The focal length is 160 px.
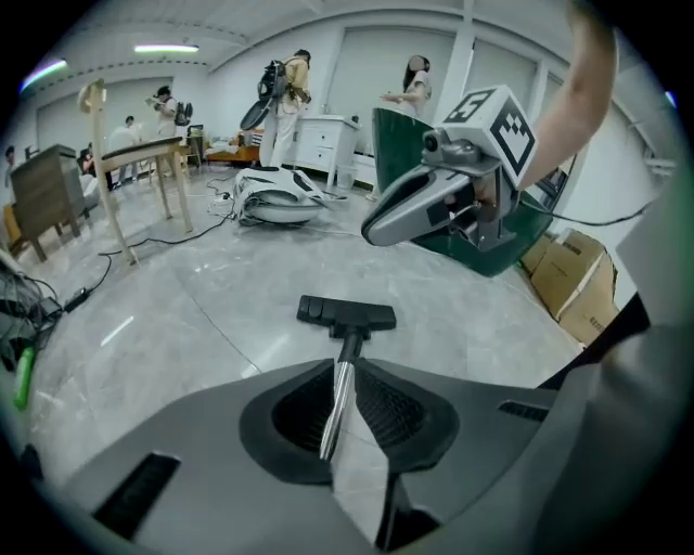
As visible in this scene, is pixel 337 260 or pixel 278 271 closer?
pixel 278 271

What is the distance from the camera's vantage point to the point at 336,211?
106.8 centimetres

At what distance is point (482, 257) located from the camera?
2.523ft

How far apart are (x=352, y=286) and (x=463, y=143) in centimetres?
45.3

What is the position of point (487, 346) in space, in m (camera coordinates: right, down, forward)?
(0.471, 0.226, 0.422)

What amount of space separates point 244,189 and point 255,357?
62.2 cm

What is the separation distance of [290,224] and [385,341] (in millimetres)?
685

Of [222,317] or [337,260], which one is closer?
[222,317]

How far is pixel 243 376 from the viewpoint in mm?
259

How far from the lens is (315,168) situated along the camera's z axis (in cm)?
179.9

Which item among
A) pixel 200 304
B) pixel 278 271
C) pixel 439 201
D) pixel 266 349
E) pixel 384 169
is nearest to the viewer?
pixel 439 201

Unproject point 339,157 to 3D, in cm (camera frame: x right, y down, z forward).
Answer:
(-7.0, -144.1, 168.8)

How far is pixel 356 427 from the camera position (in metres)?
0.233

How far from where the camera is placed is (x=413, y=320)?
45.8cm

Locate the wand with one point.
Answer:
(337, 407)

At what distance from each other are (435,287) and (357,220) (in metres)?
0.639

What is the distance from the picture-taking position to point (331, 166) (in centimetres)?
170.3

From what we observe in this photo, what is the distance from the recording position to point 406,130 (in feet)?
1.893
